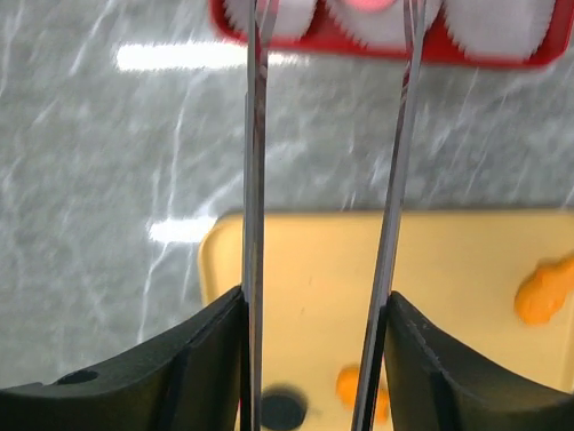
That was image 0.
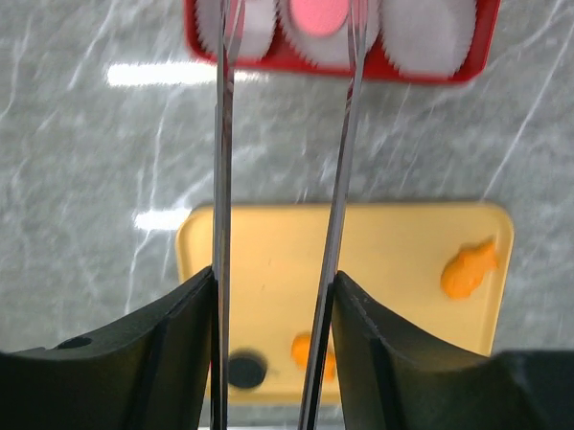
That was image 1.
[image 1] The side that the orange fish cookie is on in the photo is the right.
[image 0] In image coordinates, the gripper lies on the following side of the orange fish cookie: left.
